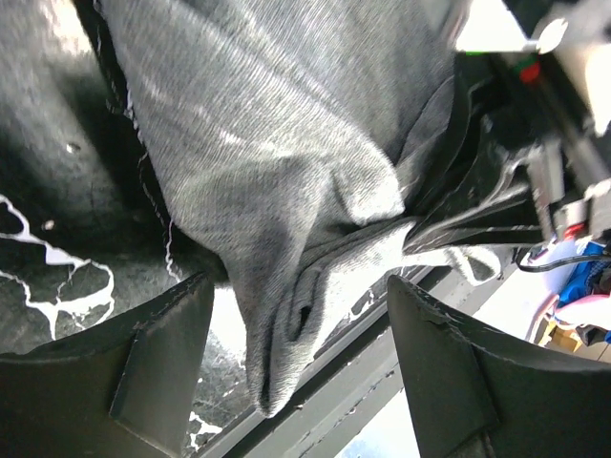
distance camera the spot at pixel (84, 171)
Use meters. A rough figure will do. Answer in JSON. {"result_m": 0.11}
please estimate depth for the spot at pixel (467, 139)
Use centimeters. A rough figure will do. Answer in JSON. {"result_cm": 17}
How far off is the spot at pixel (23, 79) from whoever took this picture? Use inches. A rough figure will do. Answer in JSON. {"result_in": 4}
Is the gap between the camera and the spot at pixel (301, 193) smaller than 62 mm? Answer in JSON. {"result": false}
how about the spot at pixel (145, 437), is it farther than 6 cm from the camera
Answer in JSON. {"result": true}
